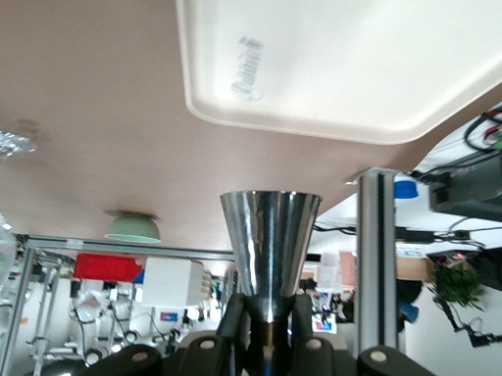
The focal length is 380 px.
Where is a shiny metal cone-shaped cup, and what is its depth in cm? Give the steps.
Pixel: (269, 222)
Endpoints: (267, 322), (271, 192)
Size in pixels = √((271 - 267)² + (322 - 192)²) = 130 px
Physical size ≈ 4.8 cm
Distance from the camera = focal length · physical size / size in pixels = 380 · 4.8 / 130 = 14.0 cm
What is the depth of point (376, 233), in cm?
48.5
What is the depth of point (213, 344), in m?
0.12
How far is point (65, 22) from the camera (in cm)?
25.0
